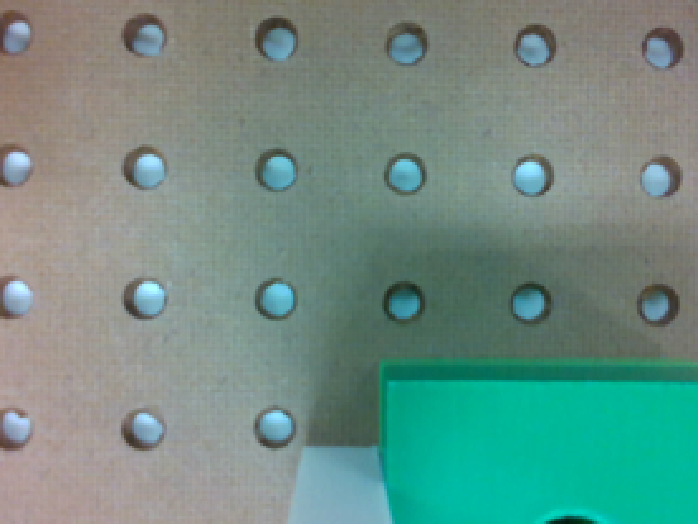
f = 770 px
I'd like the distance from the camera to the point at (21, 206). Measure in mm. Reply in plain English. Relative to the camera, the point at (21, 206) sits at a depth of 147 mm.
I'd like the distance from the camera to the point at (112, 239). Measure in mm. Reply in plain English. Relative to the camera, the point at (112, 239) sits at a depth of 147 mm.
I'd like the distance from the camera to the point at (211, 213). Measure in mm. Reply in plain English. Relative to the camera, the point at (211, 213) sits at a depth of 148 mm.
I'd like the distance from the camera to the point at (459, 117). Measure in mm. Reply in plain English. Relative to the camera, the point at (459, 117) sits at a depth of 148 mm.
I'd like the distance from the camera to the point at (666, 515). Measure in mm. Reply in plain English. Relative to the camera, the point at (666, 515) sits at a depth of 119 mm.
